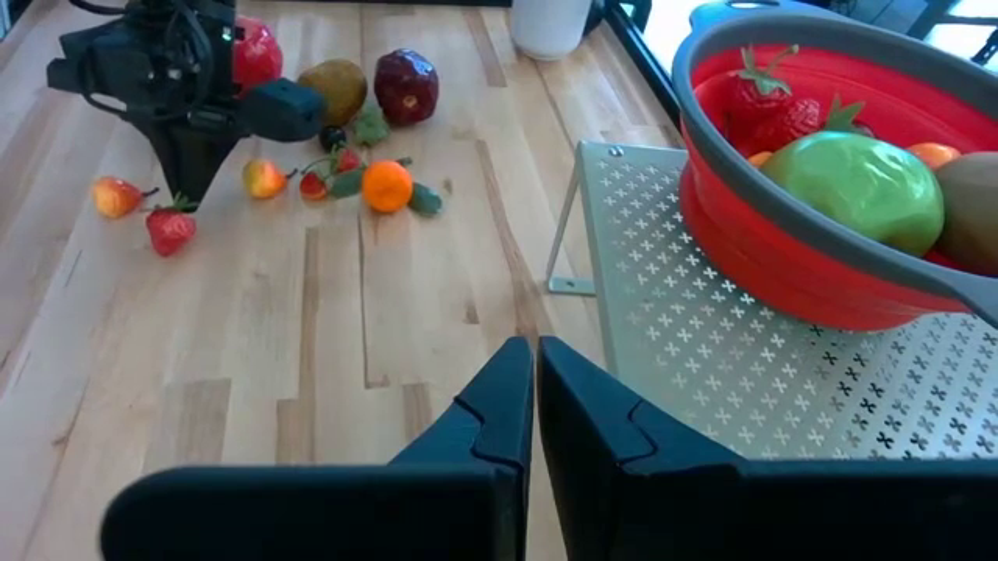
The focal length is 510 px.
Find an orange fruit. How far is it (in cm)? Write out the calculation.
Pixel: (385, 184)
Endpoints: (387, 161), (387, 212)
Size in pixels = 212 - 161 = 51 px
Real size ≈ 4.3 cm
Distance from the camera = focal length · real size / size in pixels = 510 · 4.3 / 51 = 43.0 cm
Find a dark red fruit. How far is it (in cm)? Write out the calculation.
Pixel: (407, 80)
Endpoints: (395, 52), (418, 120)
Size in pixels = √((418 - 395)² + (120 - 52)²) = 72 px
Real size ≈ 6.8 cm
Distance from the camera = focal length · real size / size in pixels = 510 · 6.8 / 72 = 48.2 cm
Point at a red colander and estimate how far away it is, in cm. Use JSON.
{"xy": [819, 271], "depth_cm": 19.8}
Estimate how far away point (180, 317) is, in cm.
36.3
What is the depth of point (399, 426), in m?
0.334
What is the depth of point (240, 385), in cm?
33.8
